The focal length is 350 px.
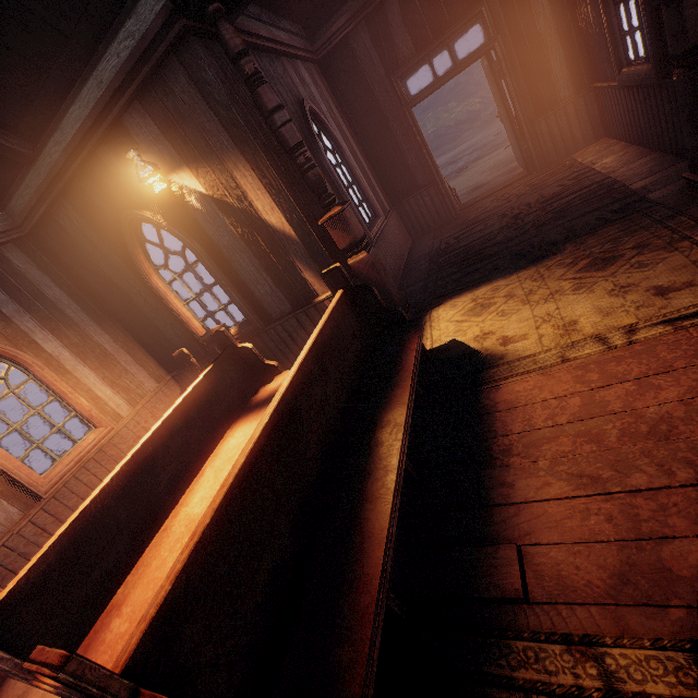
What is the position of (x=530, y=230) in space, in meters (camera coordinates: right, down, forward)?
(2.42, -1.58, 4.65)

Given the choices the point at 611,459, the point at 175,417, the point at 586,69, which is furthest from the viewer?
the point at 586,69

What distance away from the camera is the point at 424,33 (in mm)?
5891

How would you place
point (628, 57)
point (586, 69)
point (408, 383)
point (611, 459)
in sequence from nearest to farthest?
point (611, 459)
point (408, 383)
point (628, 57)
point (586, 69)

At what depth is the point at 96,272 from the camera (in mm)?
5383

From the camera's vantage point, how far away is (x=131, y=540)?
2701mm

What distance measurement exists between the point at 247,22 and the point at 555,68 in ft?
16.1

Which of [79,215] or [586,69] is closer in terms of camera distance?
[79,215]

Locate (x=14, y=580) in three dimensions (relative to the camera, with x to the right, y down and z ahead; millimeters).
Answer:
(-2058, 1427, 2148)

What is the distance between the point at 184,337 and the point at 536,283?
5121 mm

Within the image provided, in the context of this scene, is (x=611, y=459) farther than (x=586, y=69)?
No

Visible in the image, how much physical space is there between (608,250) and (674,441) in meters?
2.27

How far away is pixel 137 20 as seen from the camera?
3.30m

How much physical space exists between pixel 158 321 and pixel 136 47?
11.5ft

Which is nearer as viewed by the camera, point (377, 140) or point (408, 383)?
point (408, 383)

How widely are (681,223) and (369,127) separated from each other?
5.60m

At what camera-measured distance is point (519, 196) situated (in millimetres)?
6027

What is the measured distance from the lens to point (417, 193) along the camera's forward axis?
730cm

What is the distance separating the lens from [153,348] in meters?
6.09

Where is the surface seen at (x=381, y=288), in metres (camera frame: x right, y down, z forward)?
(0.41, -0.76, 4.39)

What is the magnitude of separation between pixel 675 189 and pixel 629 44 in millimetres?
2349

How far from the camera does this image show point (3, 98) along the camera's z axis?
392 centimetres

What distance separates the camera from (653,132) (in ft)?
14.4
